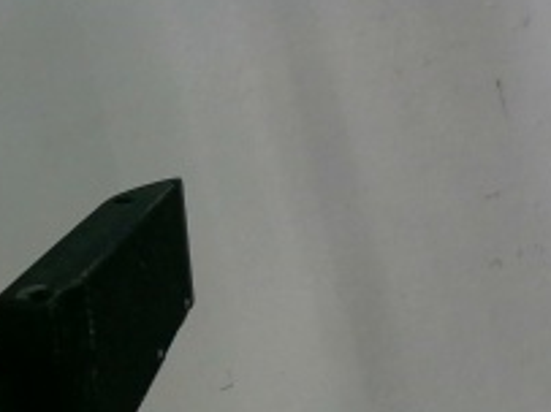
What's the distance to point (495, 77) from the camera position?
220 millimeters
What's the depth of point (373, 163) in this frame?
225 millimeters
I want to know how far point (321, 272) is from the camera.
229 millimeters
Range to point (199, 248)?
231 millimeters
